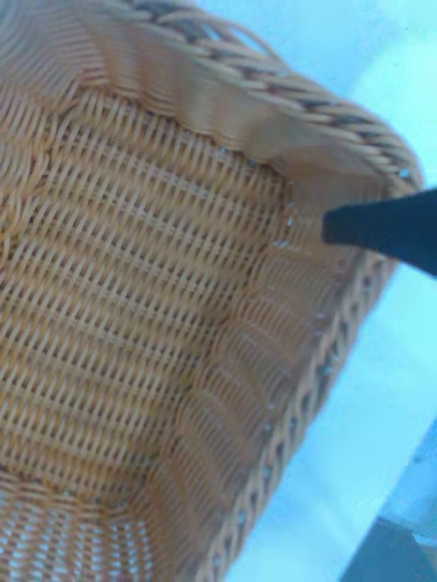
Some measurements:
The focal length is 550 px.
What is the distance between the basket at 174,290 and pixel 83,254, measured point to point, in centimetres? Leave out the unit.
5.2

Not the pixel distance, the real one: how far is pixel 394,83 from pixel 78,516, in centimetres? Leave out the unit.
29.7

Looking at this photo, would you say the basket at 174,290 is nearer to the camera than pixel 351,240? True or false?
false

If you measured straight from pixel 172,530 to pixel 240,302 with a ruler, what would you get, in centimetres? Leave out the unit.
12.5

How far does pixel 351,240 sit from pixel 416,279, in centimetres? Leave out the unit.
23.6

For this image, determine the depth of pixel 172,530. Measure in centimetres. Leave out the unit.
29.1

